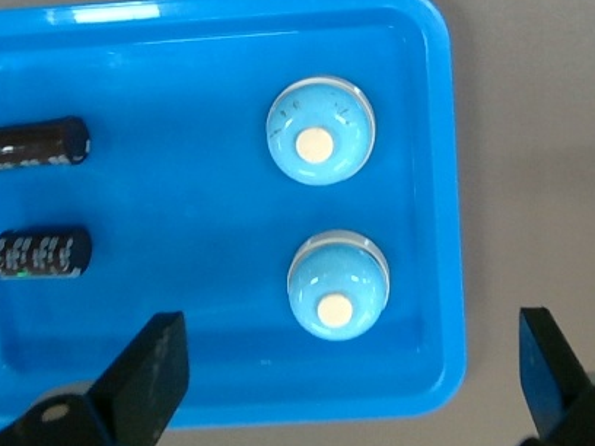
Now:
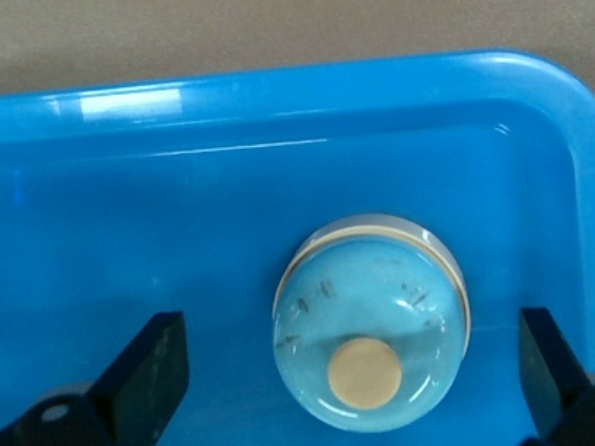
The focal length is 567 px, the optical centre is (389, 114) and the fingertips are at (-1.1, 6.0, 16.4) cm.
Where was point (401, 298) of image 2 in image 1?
[334, 110]
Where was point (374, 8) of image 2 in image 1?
out of view
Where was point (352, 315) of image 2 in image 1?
[309, 117]
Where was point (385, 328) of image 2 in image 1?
[326, 124]
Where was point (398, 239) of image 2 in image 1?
[334, 85]
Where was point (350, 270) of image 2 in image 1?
[308, 96]
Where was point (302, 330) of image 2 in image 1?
[283, 125]
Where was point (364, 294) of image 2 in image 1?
[315, 108]
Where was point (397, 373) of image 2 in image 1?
[331, 145]
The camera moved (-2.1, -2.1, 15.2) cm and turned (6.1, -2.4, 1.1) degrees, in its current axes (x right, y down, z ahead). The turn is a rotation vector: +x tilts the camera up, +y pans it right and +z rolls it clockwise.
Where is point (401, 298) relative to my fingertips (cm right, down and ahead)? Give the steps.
In image 1: (334, 110)
Lens distortion: small
Corrected for the turn = (334, 110) rotated by (-6.1, 2.4, -1.1) degrees = (358, 171)
Parallax in y = 171 - 298 = -127 px
Pixels from centre = 171 - 114 = 57 px
Depth = (focal length * move down - pixels from centre * move ahead) / parallax = (567 * (-2.1) - 57 * 15.2) / (-127) = (-1190.7 - 866.4) / (-127) = -2057.1 / (-127) = 16.2 cm
Right of the camera = (x - centre x) * depth / focal length = (401 - 389) * 16.2 / 567 = 0.3 cm
Down from the camera = (y - centre y) * depth / focal length = (298 - 114) * 16.2 / 567 = 5.3 cm
From the fingertips = (right, down, depth) - fingertips = (0.3, 5.3, 16.2) - (-1.1, 6.0, 16.4) = (1.4, -0.7, -0.2) cm
Is that point where the fingertips would close? yes
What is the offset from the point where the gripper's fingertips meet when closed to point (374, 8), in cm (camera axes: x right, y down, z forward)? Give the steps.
In image 1: out of view, so can't triangulate
Depth ~ 19.0 cm
Right of the camera = (x - centre x) * depth / focal length = (374 - 389) * 19.0 / 567 = -0.5 cm
Down from the camera = (y - centre y) * depth / focal length = (8 - 114) * 19.0 / 567 = -3.6 cm
From the fingertips = (right, down, depth) - fingertips = (-0.5, -3.6, 19.0) - (-1.1, 6.0, 16.4) = (0.6, -9.6, 2.6) cm
Is that point where the fingertips would close? no
